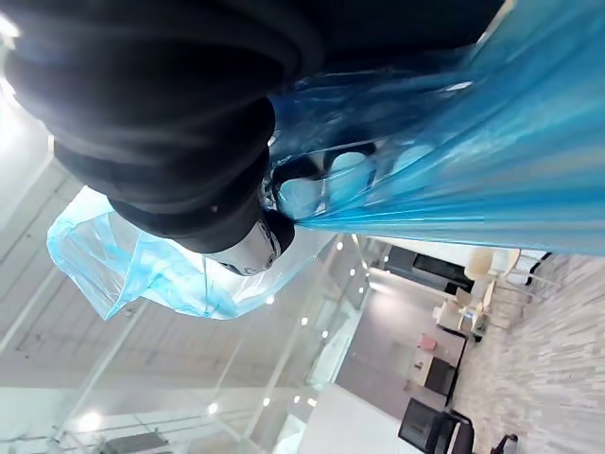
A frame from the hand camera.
I'm wondering how far the spot at pixel 146,78 is from the spot at pixel 528,77. Give it in centimeters. Roughly is fine. 15
Is it more than 9 centimetres from the camera to the spot at pixel 418,200? yes
Depth estimate for the spot at pixel 528,77, please. Give it in centimeters. Roughly is fine. 12
